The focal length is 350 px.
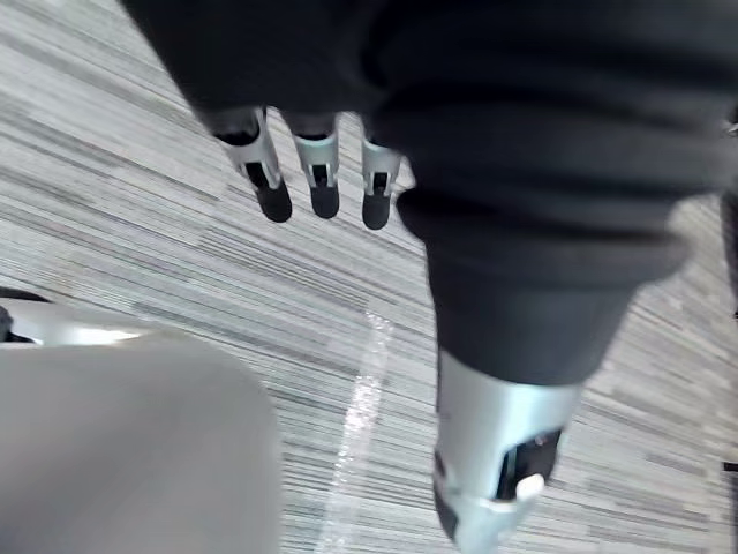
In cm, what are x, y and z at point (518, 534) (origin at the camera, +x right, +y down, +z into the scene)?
(23.7, 41.8, 59.2)

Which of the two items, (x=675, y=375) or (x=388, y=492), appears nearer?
(x=388, y=492)

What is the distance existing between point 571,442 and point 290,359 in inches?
22.16

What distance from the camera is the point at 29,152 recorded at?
450mm

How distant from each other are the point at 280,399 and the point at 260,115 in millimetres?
447

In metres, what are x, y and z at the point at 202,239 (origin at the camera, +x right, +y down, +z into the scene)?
(-0.255, -0.070, 0.506)

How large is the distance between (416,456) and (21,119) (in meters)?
0.729

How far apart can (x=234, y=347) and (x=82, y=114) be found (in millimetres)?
388

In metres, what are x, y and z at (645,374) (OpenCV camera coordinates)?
(0.606, 0.197, 0.796)

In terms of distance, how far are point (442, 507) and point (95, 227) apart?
55.7 cm

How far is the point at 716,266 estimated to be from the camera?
1.014 metres

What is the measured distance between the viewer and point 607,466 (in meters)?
0.696

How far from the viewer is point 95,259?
0.450 m

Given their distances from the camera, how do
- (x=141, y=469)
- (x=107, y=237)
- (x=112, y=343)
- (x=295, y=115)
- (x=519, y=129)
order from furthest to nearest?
(x=107, y=237), (x=112, y=343), (x=141, y=469), (x=295, y=115), (x=519, y=129)

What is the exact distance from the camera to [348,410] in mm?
526

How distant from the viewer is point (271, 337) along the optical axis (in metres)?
0.507

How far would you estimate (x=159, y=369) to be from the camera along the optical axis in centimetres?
20.4

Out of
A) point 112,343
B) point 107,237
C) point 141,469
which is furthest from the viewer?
point 107,237

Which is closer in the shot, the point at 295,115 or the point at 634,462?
the point at 295,115

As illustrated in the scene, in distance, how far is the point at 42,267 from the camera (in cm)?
42.6

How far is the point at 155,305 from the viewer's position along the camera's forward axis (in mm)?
462

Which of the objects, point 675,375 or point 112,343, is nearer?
point 112,343

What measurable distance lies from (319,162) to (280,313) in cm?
39.8
